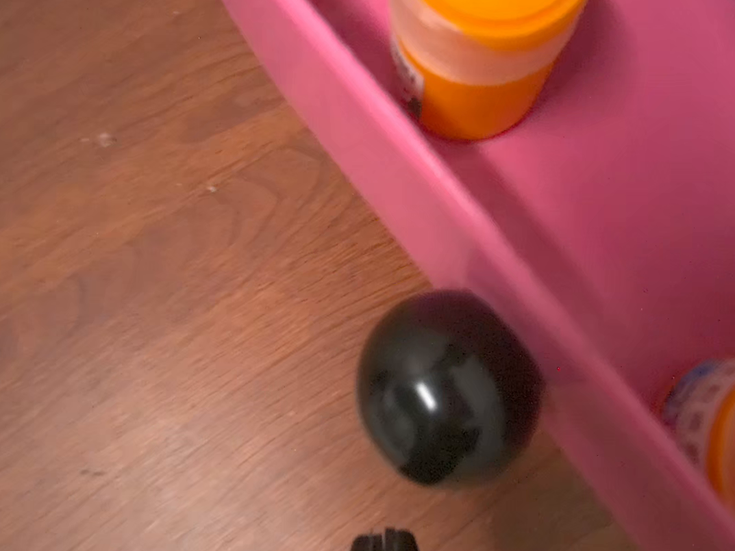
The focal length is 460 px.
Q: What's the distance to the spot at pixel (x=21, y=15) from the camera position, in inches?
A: 7 in
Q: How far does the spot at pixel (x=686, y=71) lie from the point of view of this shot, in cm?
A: 15 cm
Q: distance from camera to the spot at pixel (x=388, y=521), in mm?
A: 148 mm
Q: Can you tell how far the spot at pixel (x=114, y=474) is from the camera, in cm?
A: 15 cm
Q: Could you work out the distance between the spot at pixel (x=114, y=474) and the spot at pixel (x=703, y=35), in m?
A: 0.24 m
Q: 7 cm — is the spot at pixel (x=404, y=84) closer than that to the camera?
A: no
